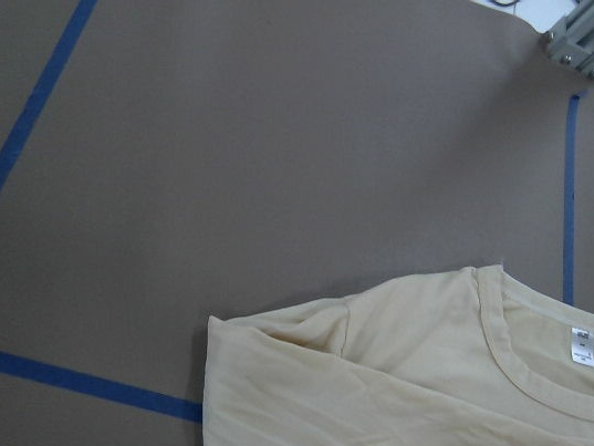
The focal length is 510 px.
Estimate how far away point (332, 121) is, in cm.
38.0
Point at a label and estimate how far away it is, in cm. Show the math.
Location: (583, 340)
Edges: (582, 330), (582, 364)
Apparent size = 364 − 330 = 34 px
Physical size ≈ 2.6 cm
Depth = focal length × physical size / apparent size = 510 × 2.6 / 34 = 39.0 cm
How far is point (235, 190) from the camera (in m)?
0.339
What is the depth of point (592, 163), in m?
0.449
